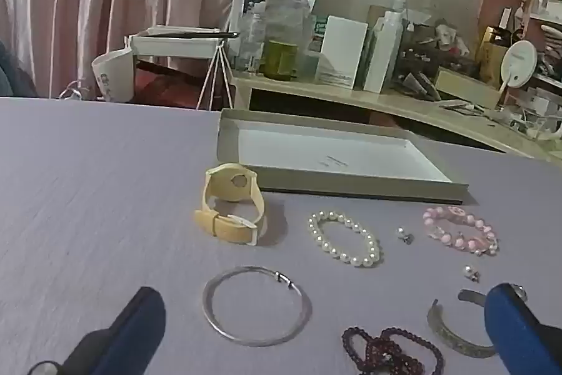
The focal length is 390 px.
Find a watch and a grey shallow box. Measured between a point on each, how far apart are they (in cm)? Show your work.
Watch: at (233, 183), depth: about 34.6 cm
Grey shallow box: at (302, 155), depth: about 49.5 cm
Gap in the image plane: about 6.6 cm
Depth gap = 49.5 - 34.6 = 14.9 cm
Straight-line distance = sqrt(gap in the image plane^2 + depth gap^2) = sqrt(6.6^2 + 14.9^2) = 16.3 cm
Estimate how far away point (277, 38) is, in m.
0.933
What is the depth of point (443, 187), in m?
0.440
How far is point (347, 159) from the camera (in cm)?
51.6
